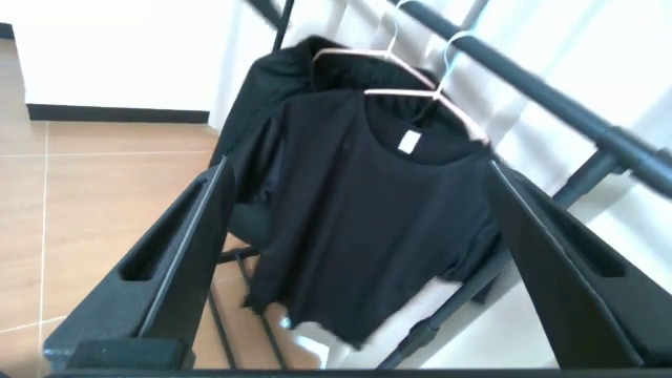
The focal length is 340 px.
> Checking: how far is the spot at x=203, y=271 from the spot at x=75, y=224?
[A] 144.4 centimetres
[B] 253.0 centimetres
A
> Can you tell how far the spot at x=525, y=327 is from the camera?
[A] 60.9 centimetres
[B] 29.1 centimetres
A
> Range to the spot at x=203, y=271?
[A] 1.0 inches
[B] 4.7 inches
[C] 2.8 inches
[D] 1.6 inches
B
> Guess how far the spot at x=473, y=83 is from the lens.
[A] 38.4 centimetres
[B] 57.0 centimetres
B
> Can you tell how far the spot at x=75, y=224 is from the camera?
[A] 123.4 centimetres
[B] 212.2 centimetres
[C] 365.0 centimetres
A
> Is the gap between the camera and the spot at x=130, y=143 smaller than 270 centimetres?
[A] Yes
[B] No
A
